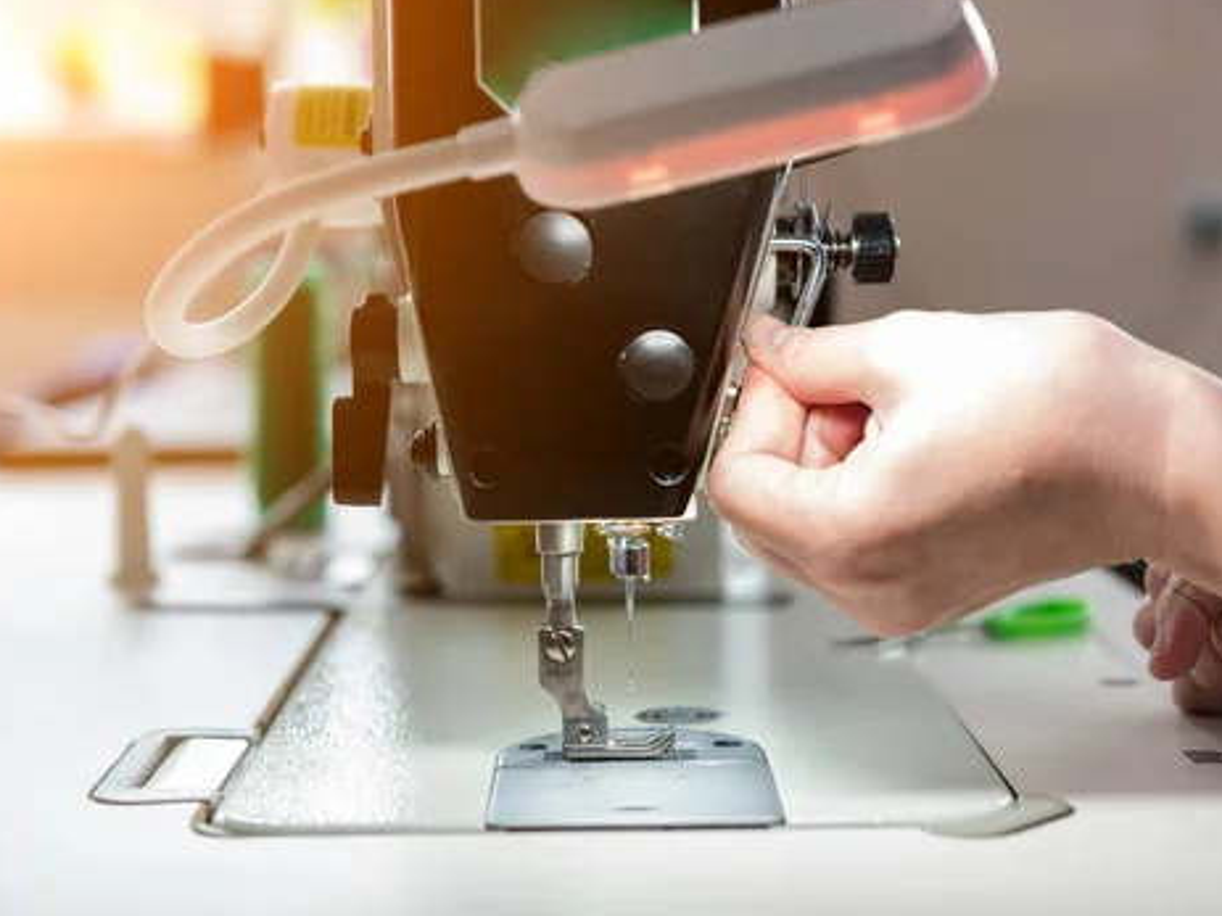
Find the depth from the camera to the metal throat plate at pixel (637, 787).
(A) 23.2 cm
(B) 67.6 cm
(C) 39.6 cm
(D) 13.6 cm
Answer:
B
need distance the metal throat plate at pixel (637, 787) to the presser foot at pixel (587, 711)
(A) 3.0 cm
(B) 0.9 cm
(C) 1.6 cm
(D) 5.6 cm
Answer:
A
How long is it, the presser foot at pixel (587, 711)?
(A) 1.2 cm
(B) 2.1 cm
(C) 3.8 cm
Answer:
C
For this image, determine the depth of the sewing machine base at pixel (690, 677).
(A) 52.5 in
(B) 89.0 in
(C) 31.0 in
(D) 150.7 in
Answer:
C
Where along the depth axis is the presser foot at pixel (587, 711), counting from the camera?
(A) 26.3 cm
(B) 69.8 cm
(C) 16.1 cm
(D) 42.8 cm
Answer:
B
